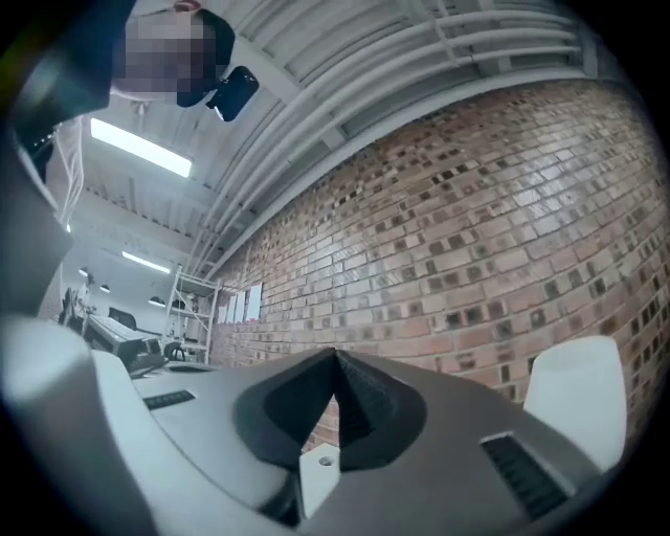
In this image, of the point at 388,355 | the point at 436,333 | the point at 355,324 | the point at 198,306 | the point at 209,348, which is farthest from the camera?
the point at 198,306

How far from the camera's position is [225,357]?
1.218 m

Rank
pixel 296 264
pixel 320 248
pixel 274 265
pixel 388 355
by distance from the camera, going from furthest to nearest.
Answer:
pixel 274 265
pixel 296 264
pixel 320 248
pixel 388 355

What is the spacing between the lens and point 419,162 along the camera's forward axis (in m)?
0.611

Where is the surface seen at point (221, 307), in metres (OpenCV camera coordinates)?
(-1.389, 0.509, 1.666)

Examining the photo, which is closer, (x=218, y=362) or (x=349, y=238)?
(x=349, y=238)

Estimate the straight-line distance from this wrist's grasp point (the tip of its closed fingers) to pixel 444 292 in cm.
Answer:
46.4

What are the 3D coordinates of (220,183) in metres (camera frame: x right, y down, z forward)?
(-1.463, -1.063, 1.627)

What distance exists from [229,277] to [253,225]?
0.739 meters

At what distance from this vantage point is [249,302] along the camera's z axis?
118.2 centimetres

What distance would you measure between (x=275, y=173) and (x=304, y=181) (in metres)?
0.255

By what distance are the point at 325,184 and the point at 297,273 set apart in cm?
65.9

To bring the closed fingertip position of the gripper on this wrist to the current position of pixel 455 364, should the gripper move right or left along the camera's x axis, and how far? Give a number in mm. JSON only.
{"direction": "right", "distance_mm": 346}

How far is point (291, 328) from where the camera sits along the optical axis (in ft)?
2.565

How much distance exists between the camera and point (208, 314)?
2125 mm

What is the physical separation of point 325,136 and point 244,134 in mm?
894

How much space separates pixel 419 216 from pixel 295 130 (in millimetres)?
1022

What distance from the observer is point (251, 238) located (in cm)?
167.5

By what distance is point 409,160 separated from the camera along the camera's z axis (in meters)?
0.649

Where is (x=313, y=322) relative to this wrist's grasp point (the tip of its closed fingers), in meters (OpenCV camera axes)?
(-0.088, 0.211, 0.595)

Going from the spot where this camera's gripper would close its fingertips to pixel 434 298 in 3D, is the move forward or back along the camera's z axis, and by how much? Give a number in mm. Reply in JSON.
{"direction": "forward", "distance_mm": 324}

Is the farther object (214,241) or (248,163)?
(214,241)

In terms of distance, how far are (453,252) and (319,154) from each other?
1.387 meters

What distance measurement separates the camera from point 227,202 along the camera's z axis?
5.635 feet

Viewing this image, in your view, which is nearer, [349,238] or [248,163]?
[349,238]

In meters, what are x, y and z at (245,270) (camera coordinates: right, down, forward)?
(-0.899, 0.046, 1.474)

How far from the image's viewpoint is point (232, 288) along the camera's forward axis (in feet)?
5.170
